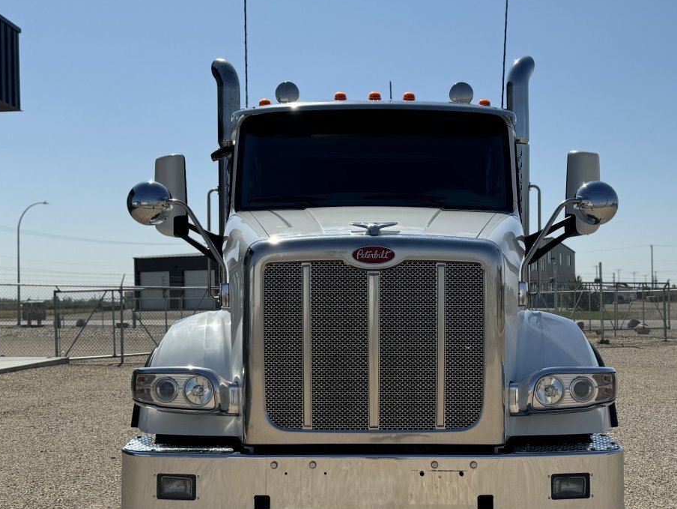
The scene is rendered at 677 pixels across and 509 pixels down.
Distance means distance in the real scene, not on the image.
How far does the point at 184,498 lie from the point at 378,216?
1.83 m

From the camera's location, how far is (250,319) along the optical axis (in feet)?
12.4

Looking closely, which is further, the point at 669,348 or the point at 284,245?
the point at 669,348

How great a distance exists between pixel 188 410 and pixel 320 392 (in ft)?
2.07

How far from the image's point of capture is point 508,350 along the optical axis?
384 centimetres

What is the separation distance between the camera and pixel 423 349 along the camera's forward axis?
371cm

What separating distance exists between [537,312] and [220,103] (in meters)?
2.80

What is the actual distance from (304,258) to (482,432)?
3.70ft

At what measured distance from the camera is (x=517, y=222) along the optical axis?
489 cm

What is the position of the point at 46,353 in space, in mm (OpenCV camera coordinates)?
(-7353, 2496, 20961)

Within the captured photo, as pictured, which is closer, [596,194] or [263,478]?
[263,478]

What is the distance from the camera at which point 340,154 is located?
514cm

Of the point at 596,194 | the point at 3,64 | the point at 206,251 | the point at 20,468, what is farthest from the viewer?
the point at 3,64

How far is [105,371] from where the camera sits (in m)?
16.3

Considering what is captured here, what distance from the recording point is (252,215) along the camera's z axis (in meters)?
4.90

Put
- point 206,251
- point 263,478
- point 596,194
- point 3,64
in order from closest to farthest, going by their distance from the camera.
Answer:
1. point 263,478
2. point 596,194
3. point 206,251
4. point 3,64

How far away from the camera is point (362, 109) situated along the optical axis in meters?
5.14

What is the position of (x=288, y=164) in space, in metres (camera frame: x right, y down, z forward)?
(-0.31, -0.55, 5.15)

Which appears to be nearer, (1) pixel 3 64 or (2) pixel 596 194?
(2) pixel 596 194

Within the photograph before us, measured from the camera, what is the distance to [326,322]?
373 cm

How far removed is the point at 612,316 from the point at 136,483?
3312 centimetres

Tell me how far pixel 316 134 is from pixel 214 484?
2.38m

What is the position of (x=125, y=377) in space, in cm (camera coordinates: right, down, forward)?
(-386, 223, 1505)
